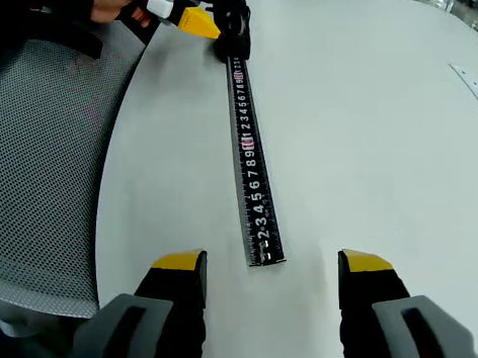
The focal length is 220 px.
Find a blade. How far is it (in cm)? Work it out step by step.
Pixel: (249, 157)
Opposite edges: (234, 164), (263, 158)
Span in pixels = √((263 − 234)² + (164 − 158)²) = 30 px
Actual span ≈ 2.6 cm
Distance from the camera = focal length × actual span ÷ span in pixels = 220 × 2.6 ÷ 30 = 19.1 cm
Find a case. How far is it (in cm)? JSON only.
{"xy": [233, 24], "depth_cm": 23.0}
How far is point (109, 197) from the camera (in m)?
0.17
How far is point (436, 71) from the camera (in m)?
0.27
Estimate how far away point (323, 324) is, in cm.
11.7
